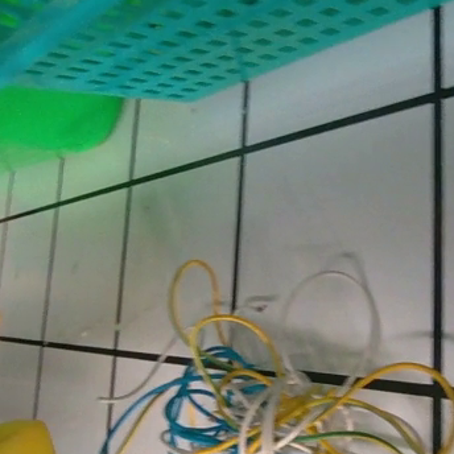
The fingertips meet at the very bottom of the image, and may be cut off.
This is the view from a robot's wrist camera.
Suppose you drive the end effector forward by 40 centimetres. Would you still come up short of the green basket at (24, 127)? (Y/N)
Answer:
N.
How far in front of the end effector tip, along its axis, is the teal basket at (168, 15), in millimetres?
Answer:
112 millimetres.
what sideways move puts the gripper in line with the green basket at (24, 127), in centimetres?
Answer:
Left 15.2 centimetres.
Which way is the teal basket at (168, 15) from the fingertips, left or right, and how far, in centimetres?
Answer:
Left 4.3 centimetres.
